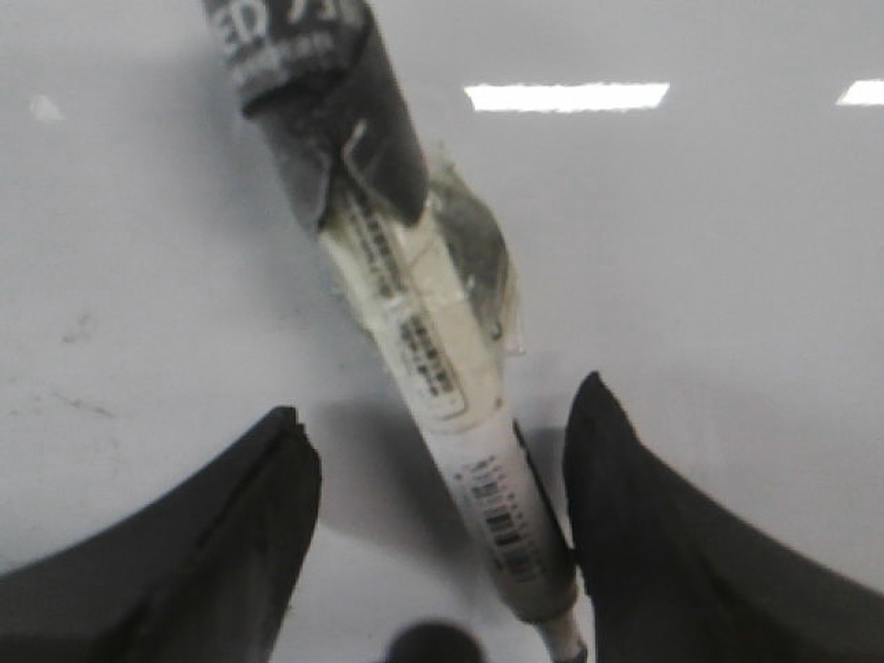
1. Along the gripper frame's vertical axis, how far is the marker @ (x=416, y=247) from where the gripper points?
46 millimetres up
2. How far do I shift left or right to line up with the marker?
3 millimetres left
3. Find the distance between the marker and the camera.
95 millimetres
